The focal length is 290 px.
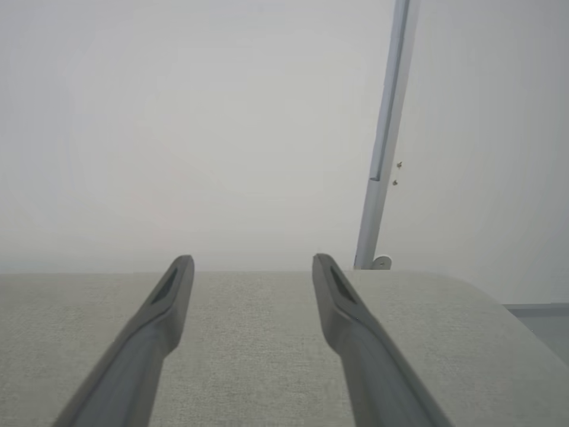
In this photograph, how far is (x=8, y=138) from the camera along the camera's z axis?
1.488ft

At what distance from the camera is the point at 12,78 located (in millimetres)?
421

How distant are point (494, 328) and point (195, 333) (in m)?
0.36

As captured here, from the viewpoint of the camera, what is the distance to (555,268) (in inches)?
31.09

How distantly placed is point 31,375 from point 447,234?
2.529 ft

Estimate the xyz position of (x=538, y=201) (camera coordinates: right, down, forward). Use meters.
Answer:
(0.561, -0.026, 0.704)

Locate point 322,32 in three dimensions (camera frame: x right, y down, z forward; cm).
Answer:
(6.0, -29.2, 47.8)

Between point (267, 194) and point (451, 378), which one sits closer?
point (451, 378)

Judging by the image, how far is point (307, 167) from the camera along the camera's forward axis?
56.3cm

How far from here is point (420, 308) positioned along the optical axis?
0.41m

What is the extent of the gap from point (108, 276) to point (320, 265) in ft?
1.43

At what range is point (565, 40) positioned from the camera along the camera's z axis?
57.4cm

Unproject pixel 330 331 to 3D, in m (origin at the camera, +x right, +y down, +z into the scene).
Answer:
(0.013, 0.034, 0.086)

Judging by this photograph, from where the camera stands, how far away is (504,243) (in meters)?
0.74

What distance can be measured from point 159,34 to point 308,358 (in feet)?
1.66

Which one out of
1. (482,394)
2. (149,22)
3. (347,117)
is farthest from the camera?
(347,117)

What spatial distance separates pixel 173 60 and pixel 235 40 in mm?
106

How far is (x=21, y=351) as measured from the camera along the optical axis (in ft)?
0.91

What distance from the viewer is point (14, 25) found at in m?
0.40

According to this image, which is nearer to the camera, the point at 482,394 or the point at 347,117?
the point at 482,394

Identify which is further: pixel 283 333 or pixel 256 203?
pixel 256 203

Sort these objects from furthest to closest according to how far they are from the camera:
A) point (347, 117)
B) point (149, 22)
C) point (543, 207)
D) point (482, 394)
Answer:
point (543, 207) → point (347, 117) → point (149, 22) → point (482, 394)

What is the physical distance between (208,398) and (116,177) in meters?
0.42
